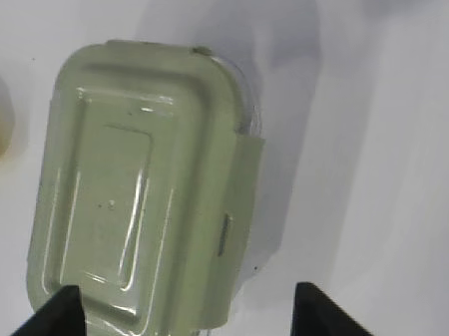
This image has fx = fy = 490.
(1) If I nudge the gripper to the left, will it move away from the lunch box located at (137, 192)?
Solution: No
(2) Would a 2in advance of the gripper leave its fingertips short of the spot where they're even with the lunch box located at (137, 192)?
Solution: Yes
